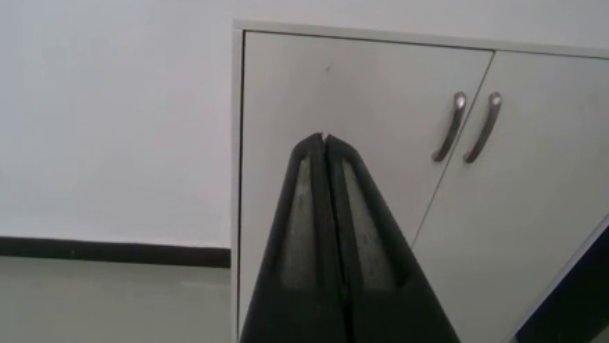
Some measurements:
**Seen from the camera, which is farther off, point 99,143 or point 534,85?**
point 99,143

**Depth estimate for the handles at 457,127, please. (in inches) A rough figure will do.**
22

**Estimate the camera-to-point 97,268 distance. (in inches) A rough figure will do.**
46

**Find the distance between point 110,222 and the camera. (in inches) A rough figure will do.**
44

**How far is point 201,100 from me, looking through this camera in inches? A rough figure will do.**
35

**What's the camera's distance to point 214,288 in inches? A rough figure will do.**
46

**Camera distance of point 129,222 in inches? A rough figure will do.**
44

